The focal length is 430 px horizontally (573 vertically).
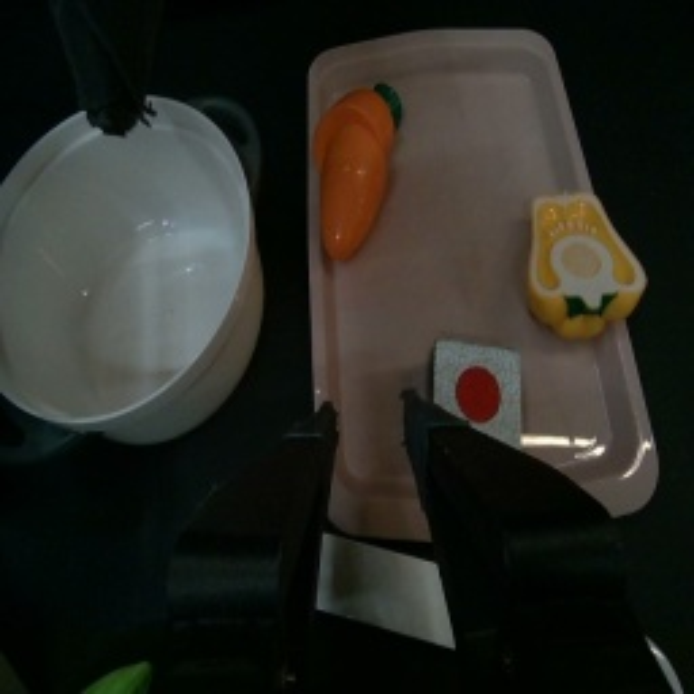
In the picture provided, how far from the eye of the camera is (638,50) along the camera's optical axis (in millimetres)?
249

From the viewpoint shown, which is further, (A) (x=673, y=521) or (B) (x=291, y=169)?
(B) (x=291, y=169)

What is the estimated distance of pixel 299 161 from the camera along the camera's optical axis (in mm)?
237

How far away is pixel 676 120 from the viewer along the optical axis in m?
0.235

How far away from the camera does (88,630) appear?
178 millimetres

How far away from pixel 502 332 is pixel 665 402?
0.076 metres

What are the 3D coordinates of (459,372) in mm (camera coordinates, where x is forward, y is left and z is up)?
(197, -51, -8)

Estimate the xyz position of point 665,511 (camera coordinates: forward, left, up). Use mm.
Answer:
(181, -136, -52)

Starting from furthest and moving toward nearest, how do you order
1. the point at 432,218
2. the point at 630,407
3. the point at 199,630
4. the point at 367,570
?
1. the point at 432,218
2. the point at 630,407
3. the point at 367,570
4. the point at 199,630

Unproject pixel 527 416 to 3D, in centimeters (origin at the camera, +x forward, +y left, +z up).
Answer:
(19.4, -8.2, -2.3)

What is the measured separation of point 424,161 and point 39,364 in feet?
0.653

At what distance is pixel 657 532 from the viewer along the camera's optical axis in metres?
0.179

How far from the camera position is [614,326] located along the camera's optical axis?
0.192 metres

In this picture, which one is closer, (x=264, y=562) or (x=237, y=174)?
(x=264, y=562)

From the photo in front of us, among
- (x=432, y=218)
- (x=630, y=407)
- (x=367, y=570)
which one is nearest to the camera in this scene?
(x=367, y=570)

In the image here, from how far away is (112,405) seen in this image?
0.655 ft

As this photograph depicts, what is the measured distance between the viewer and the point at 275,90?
251mm

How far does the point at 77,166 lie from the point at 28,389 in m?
0.078

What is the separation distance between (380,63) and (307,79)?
0.044m

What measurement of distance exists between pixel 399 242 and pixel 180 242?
0.376 feet

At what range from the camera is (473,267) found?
0.214 m

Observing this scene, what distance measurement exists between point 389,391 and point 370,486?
0.034 metres

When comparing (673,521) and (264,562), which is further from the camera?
(673,521)
